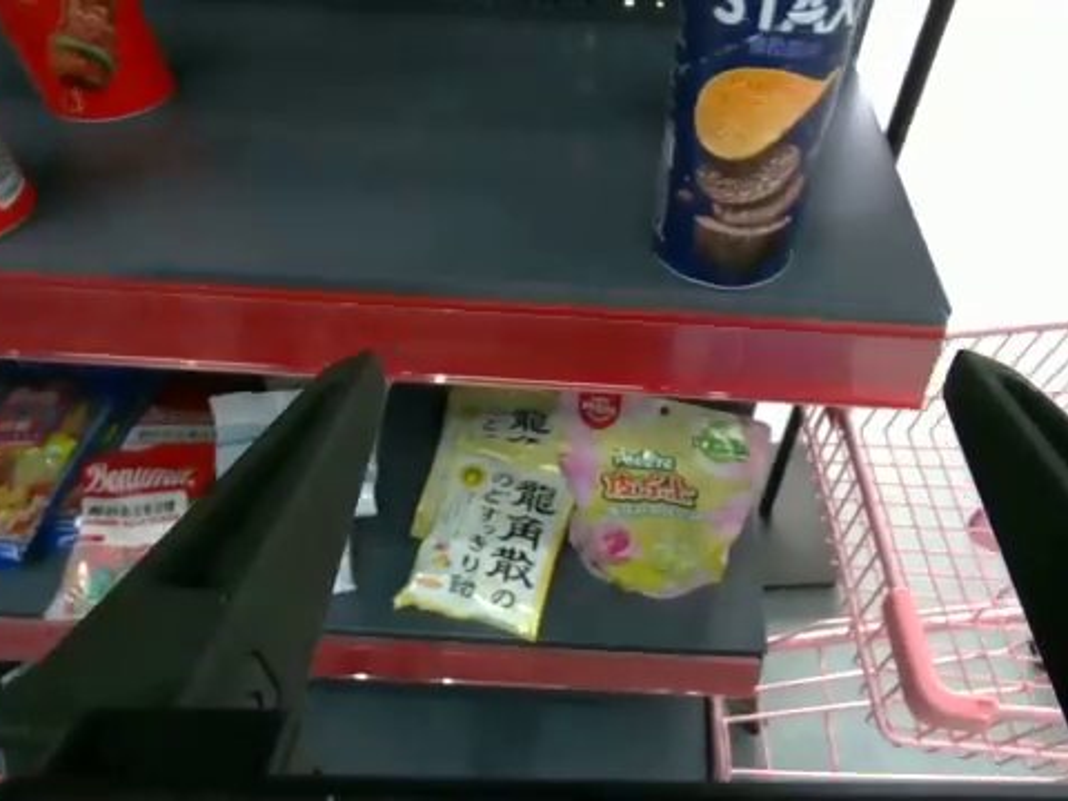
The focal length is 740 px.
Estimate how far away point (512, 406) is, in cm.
79.2
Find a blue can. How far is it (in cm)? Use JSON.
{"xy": [764, 47], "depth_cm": 24.4}
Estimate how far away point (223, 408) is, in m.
0.73
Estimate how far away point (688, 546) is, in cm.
63.4
